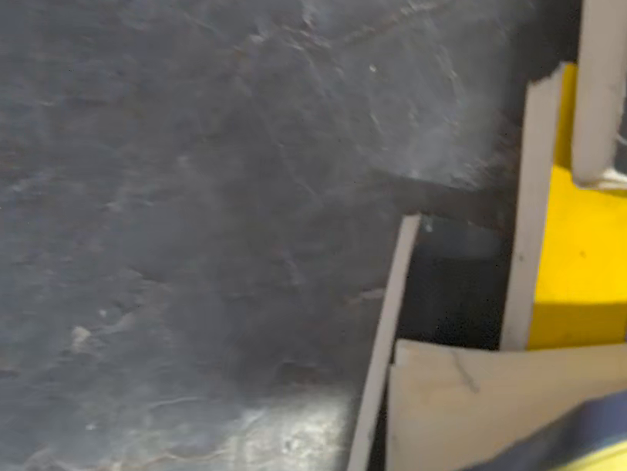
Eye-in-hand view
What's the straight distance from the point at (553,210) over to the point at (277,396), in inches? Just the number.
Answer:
3.4
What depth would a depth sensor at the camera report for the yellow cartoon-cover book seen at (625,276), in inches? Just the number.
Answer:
4.6
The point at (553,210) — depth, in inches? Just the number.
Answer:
4.5
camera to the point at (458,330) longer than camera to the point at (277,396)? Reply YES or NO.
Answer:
NO
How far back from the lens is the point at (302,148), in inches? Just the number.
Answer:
5.5
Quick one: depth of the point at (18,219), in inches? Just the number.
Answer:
5.5
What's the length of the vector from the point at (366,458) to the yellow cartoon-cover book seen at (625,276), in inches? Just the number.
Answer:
3.2
